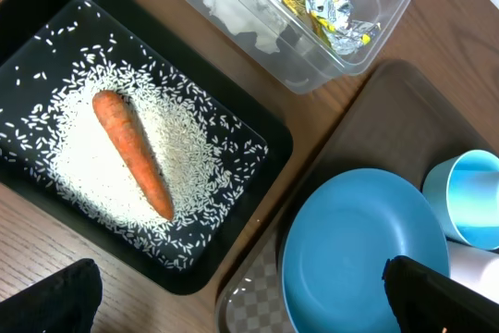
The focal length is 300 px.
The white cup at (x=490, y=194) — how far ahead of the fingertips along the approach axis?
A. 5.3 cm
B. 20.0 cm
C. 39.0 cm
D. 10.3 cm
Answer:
B
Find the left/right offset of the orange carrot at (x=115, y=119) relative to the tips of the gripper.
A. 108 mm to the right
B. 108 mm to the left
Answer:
B
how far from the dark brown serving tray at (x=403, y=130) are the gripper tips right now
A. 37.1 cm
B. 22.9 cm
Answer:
A
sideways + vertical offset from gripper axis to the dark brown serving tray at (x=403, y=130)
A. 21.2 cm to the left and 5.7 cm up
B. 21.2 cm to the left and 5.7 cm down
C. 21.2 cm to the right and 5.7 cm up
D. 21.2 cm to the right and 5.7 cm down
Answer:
D
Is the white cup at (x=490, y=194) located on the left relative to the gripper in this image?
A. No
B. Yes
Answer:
A
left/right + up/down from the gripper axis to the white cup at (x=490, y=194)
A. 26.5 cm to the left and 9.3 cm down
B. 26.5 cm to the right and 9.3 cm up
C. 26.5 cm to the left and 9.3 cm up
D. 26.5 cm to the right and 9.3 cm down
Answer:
D
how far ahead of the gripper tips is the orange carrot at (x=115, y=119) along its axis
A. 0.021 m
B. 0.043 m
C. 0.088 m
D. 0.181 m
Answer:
D
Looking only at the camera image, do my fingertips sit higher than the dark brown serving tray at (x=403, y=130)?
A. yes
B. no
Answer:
B
